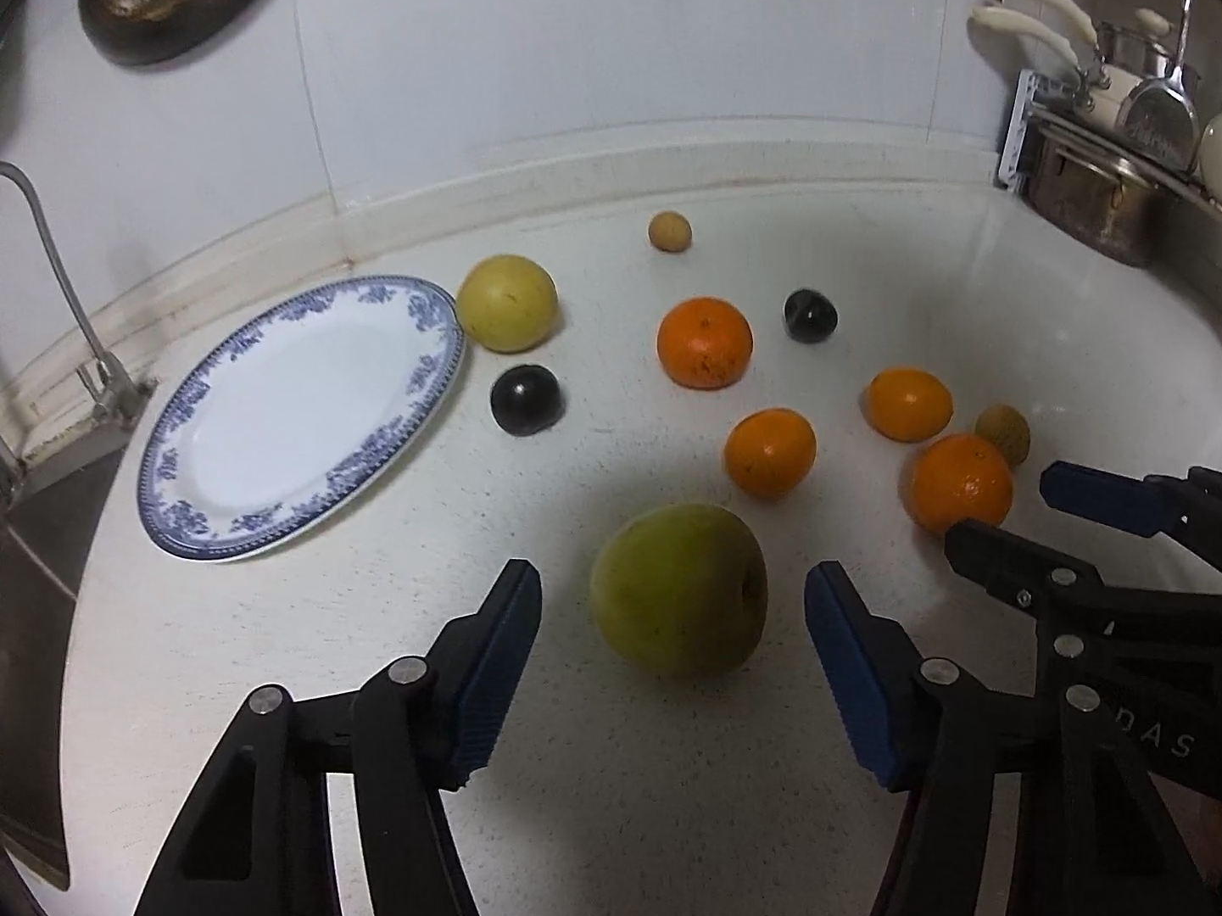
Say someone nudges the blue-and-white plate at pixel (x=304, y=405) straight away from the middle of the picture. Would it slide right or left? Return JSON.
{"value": "left"}
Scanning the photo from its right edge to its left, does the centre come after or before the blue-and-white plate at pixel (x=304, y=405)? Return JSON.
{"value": "before"}
